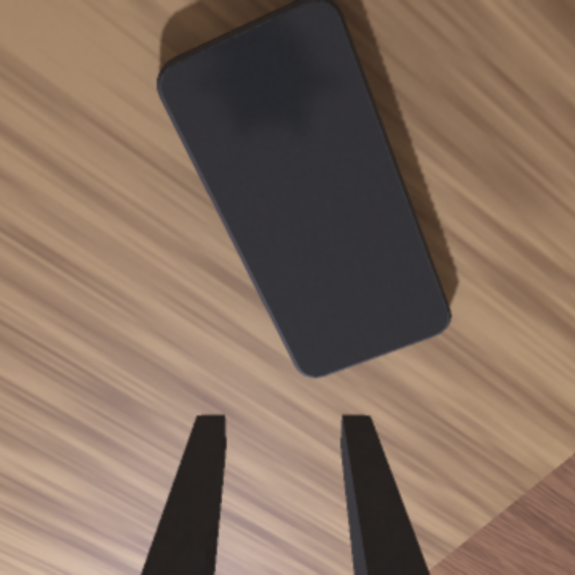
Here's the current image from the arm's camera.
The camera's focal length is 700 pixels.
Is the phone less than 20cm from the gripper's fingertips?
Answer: Yes.
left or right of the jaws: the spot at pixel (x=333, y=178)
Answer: Right.
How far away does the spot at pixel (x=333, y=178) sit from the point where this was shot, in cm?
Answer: 26.0cm.
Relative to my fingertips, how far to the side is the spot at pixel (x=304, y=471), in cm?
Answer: Right 1.2cm.
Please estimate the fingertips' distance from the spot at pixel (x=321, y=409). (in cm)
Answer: 16.9cm.
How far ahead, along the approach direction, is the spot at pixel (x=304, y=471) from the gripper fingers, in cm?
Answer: 14.0cm.
